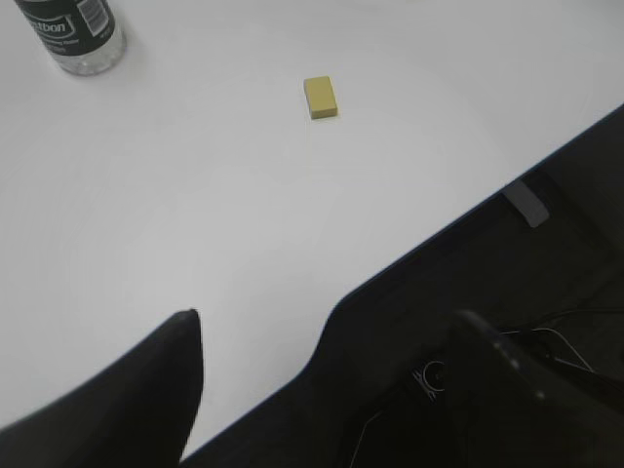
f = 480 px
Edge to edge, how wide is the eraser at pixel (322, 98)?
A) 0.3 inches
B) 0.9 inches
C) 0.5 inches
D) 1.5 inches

B)

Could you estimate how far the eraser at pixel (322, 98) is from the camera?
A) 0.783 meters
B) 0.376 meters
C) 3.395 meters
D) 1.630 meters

B)

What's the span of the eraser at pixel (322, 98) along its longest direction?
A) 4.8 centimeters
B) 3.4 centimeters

B)

